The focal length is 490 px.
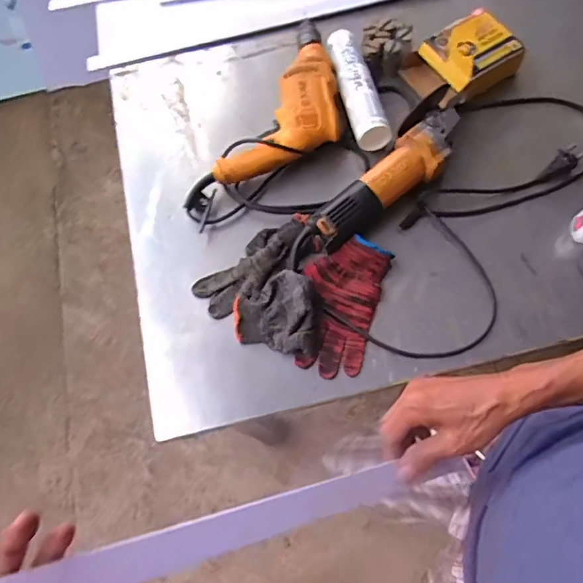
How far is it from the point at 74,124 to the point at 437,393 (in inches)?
64.87

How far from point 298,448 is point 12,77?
165.3 cm

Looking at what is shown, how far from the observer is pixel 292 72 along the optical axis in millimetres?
751

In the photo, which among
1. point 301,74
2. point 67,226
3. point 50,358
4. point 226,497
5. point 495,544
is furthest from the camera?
point 67,226

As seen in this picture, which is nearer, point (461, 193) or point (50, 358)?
point (461, 193)

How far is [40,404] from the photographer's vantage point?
4.727ft

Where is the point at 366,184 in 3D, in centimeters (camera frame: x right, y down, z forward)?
(10.2, -14.5, 66.7)

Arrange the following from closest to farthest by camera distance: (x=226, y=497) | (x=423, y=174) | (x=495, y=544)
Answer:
(x=495, y=544) < (x=423, y=174) < (x=226, y=497)

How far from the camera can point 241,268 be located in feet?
2.247

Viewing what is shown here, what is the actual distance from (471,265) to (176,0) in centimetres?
71.5

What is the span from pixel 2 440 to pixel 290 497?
1.343 m

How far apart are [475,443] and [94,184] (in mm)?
1506

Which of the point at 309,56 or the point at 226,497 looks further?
the point at 226,497

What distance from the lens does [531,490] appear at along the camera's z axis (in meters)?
0.395

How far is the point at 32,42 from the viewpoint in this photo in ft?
5.676

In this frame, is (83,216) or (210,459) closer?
(210,459)

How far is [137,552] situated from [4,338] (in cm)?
142.8

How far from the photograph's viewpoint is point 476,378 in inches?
17.45

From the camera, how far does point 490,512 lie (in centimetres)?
42.4

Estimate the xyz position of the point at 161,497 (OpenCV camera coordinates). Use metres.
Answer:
(-0.349, 0.550, 1.321)

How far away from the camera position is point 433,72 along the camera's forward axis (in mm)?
768

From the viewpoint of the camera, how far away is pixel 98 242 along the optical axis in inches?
61.92

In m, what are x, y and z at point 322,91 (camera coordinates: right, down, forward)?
(0.046, -0.297, 0.725)
